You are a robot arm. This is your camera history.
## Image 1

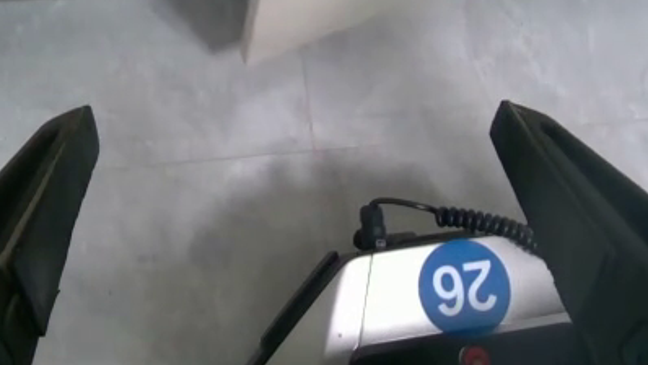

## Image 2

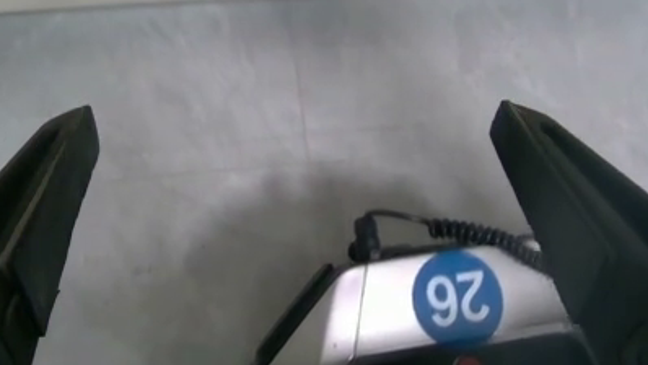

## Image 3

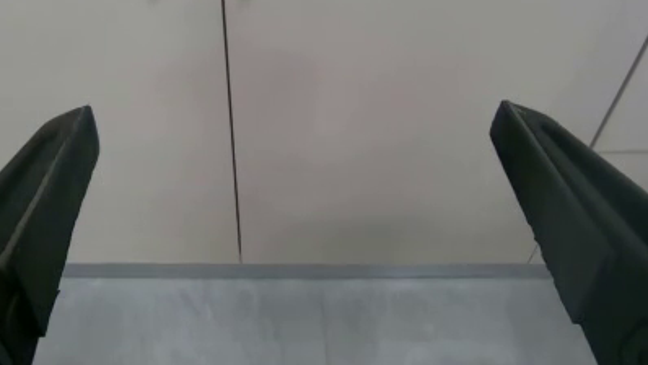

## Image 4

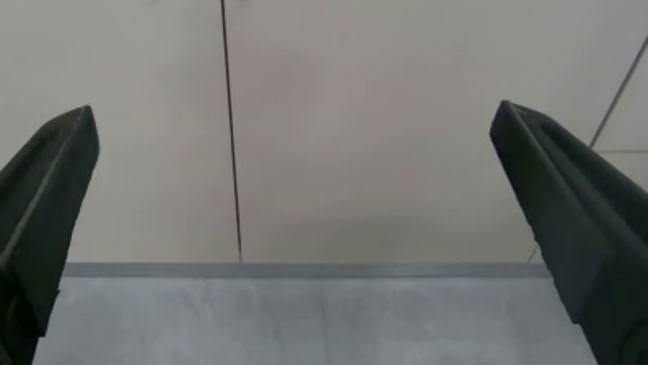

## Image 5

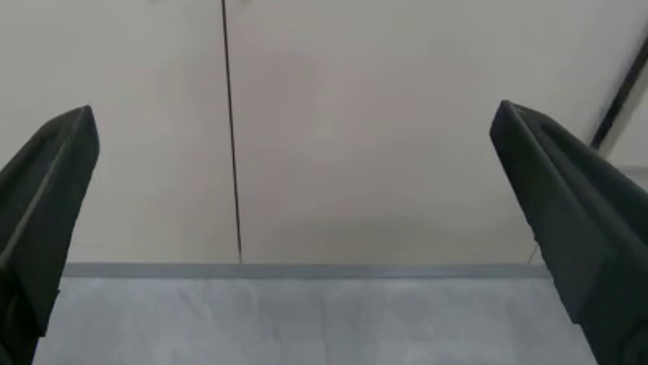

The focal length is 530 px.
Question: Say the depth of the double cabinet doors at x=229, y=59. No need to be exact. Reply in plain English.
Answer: 0.50 meters or so.

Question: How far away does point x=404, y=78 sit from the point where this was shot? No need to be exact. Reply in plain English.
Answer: 0.53 meters, roughly.

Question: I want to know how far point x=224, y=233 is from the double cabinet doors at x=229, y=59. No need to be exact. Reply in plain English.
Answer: ~0.27 meters

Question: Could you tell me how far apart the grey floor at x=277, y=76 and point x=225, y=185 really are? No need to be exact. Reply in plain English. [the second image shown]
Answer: Roughly 0.19 meters.

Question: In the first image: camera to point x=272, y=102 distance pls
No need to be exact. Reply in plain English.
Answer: Estimated at 0.80 meters.

